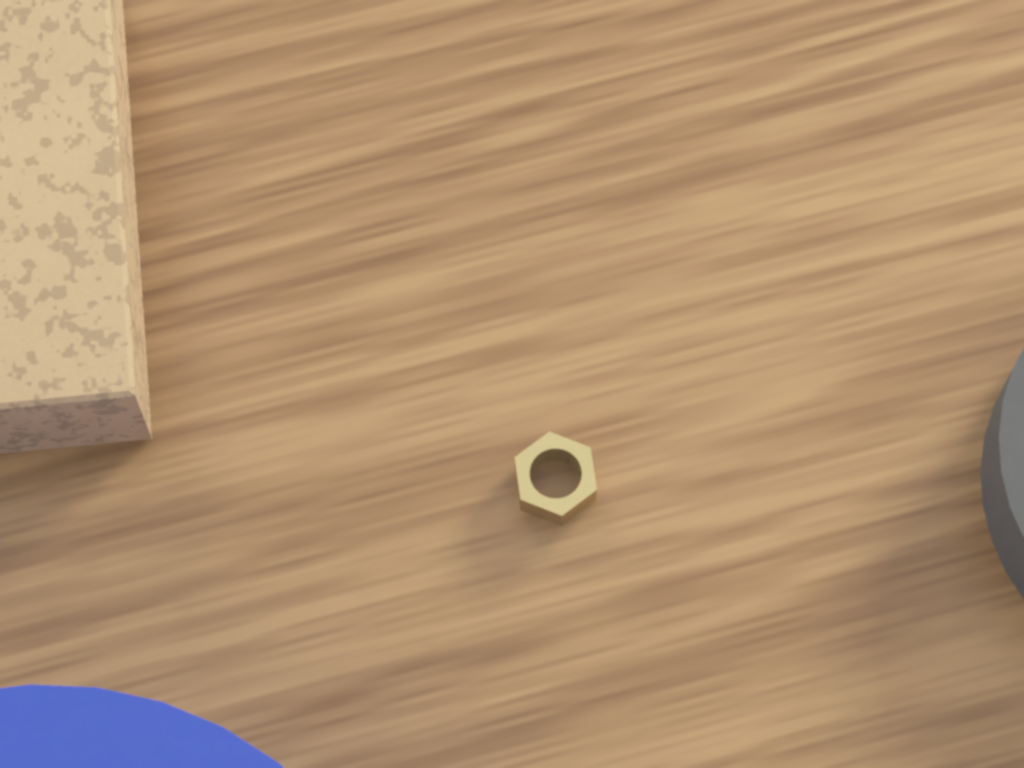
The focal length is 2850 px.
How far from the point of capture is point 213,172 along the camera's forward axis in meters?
0.50

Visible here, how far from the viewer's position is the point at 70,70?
479mm

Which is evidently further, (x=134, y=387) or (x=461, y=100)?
(x=461, y=100)

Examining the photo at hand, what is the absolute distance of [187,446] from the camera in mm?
483

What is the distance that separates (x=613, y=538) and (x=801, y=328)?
0.05 meters

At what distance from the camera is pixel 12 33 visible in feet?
1.58

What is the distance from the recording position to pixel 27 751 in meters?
0.42

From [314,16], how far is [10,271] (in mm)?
79

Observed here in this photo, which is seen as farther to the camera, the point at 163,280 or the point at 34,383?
the point at 163,280

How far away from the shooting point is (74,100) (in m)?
0.48

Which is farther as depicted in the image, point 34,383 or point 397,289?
point 397,289

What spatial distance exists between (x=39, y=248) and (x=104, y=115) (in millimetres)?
26

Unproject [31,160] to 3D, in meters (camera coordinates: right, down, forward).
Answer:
(-0.080, -0.037, 0.474)

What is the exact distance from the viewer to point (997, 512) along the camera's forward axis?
0.47 metres

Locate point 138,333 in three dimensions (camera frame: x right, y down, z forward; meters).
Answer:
(-0.063, -0.008, 0.477)

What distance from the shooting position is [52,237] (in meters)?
0.47

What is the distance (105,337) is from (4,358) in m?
0.02
